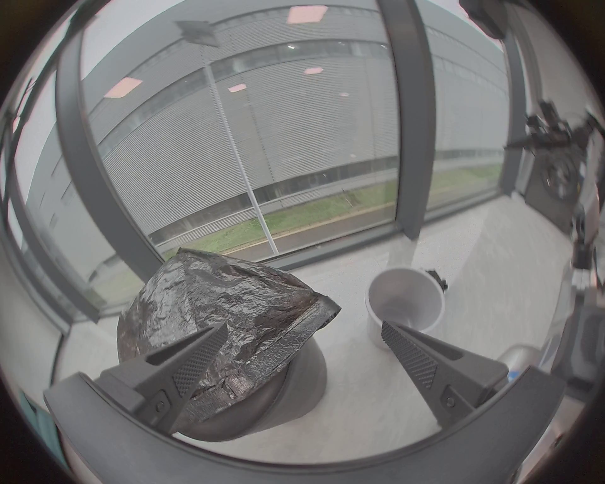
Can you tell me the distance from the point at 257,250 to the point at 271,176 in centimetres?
38.2

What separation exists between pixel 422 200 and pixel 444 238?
353 mm

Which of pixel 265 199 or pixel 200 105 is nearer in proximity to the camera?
pixel 200 105

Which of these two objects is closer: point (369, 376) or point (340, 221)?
point (369, 376)

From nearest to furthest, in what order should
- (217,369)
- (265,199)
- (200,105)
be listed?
1. (217,369)
2. (200,105)
3. (265,199)

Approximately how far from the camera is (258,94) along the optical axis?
44.2 centimetres

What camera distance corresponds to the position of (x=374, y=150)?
65.4 cm

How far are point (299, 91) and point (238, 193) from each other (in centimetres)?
46.7

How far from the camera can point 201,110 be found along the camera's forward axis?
423 millimetres

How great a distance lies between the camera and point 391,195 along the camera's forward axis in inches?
32.14

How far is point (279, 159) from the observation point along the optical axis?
60.5cm

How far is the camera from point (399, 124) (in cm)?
57.2

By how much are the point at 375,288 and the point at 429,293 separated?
17.1 centimetres

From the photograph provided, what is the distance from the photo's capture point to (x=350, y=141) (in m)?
0.615

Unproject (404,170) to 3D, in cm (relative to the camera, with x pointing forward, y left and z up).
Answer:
(67.0, -49.0, 34.4)

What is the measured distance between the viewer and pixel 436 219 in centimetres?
88.2

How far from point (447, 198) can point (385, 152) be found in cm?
74.2

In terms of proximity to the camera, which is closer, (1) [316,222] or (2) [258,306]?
(2) [258,306]

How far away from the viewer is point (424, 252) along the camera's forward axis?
0.752m

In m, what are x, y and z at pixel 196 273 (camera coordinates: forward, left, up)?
(0.233, 0.171, -0.050)

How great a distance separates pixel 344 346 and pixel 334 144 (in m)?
0.795

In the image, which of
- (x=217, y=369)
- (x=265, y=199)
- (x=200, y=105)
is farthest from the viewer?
(x=265, y=199)

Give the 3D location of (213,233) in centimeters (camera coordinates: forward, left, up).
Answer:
(72.0, 42.4, 4.2)
